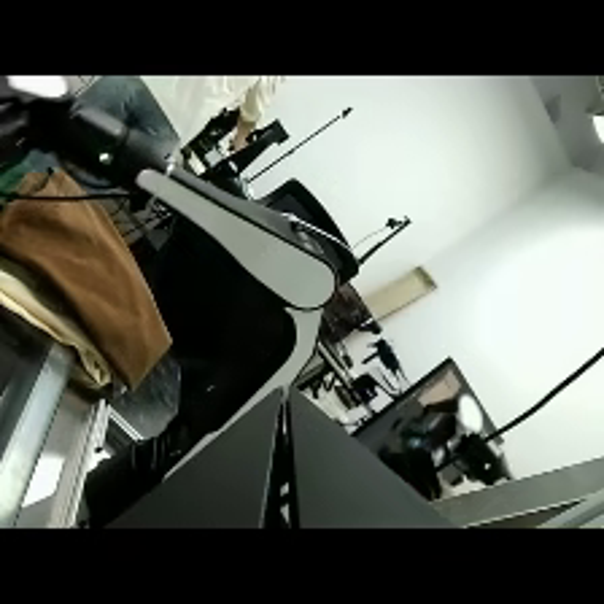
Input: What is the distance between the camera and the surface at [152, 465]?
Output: about 71.1 centimeters
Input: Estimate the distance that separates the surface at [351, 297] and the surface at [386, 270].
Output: about 157.3 centimeters
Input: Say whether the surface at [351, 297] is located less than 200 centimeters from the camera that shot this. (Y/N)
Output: N
